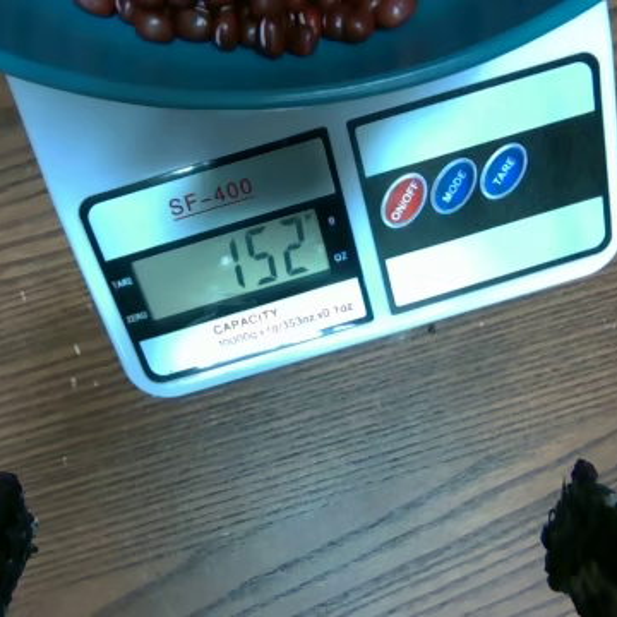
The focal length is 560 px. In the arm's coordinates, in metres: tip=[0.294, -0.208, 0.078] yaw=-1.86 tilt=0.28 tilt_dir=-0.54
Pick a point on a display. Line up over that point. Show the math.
Display: at (271, 254)
Where the gripper would land: (281, 364)
Gap right in the image ~ -0.004 m
Gap up in the image ~ 0.037 m
Image right, in the arm's axes = (cos(yaw), sin(yaw)) = (cos(-1.86), sin(-1.86)) = (-0.285, -0.958)
Image up, in the arm's axes = (-sin(yaw), cos(yaw)) = (0.958, -0.285)
Move = gap right * image right + gap up * image up = -0.004 * (-0.285, -0.958) + 0.037 * (0.958, -0.285) = (0.037, -0.007) m
Goal = tip + move = (0.294, -0.208) + (0.037, -0.007) = (0.331, -0.215) m
Distance to move = sqrt(0.037**2 + (-0.007)**2) = 0.038 m
Lined up before moving (within 0.02 m)? 0.038 >= 0.02, so no
